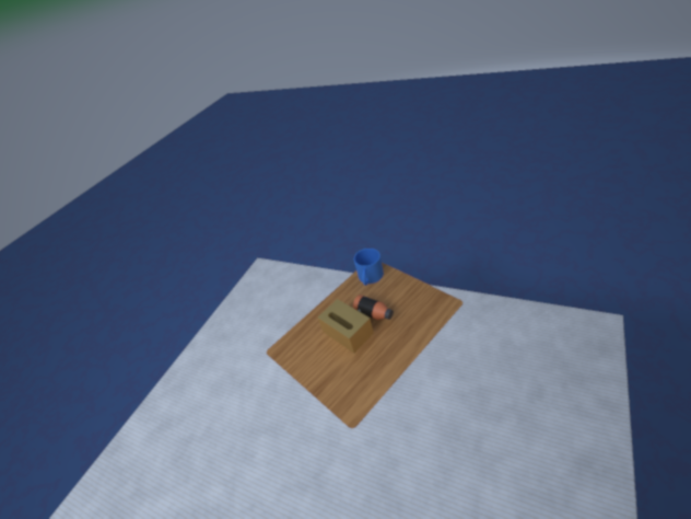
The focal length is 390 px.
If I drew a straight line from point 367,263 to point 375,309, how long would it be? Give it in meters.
roughly 0.234 meters
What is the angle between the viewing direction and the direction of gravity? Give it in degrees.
roughly 49°
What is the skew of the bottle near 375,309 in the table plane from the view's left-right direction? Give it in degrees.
roughly 34°
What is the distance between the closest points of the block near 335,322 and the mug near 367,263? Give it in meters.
roughly 0.107 meters
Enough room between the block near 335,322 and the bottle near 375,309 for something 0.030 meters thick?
no
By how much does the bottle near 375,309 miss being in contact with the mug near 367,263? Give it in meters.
roughly 0.044 meters
